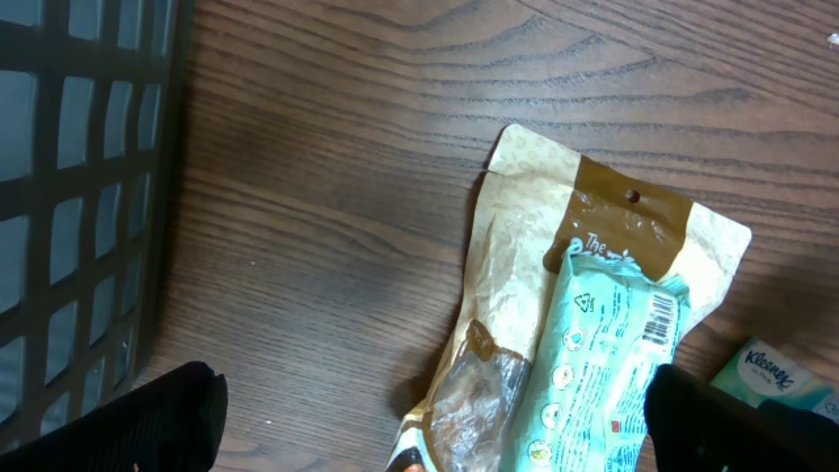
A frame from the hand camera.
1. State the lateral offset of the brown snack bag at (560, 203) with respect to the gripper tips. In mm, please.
Right by 70mm.
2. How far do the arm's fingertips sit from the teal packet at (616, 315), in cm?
14.5cm.
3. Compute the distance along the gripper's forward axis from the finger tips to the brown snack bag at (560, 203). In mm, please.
129mm.
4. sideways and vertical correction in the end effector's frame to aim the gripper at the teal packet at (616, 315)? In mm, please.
Right by 95mm, down by 52mm.
